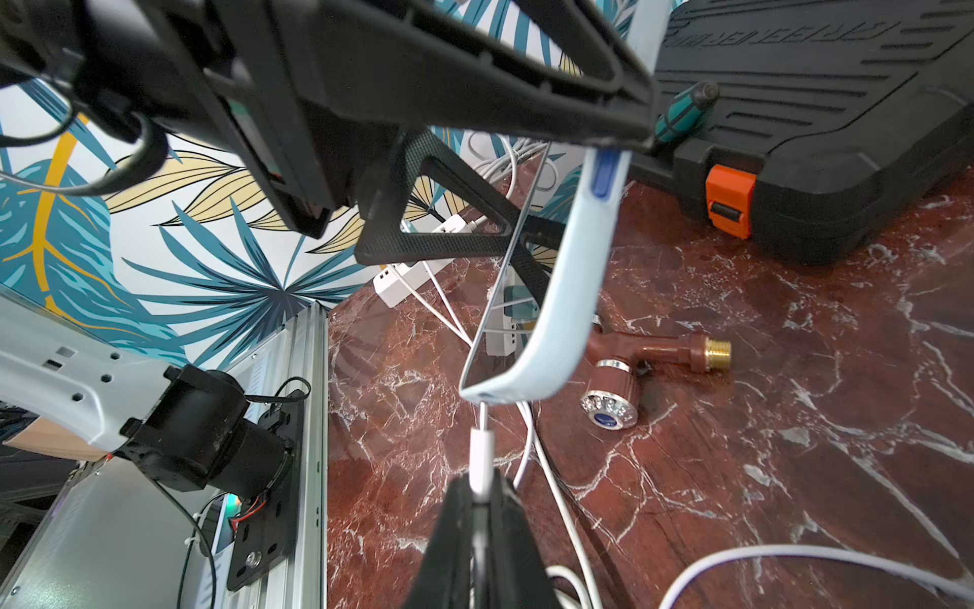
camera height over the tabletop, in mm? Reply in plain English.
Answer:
It's 256mm up.
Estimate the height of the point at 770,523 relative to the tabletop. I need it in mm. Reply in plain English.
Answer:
It's 0mm up.
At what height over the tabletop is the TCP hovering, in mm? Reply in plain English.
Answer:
The tips are 165mm up.
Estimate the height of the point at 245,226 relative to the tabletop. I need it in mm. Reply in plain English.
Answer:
Its height is 162mm.
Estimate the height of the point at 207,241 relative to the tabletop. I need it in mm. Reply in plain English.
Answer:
It's 176mm up.
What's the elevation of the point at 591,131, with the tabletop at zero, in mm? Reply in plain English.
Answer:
Its height is 219mm.
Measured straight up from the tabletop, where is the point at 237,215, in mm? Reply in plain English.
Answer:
Its height is 180mm.
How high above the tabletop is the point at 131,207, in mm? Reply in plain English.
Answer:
It's 263mm up.
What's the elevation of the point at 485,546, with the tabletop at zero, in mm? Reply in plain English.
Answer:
Its height is 176mm.
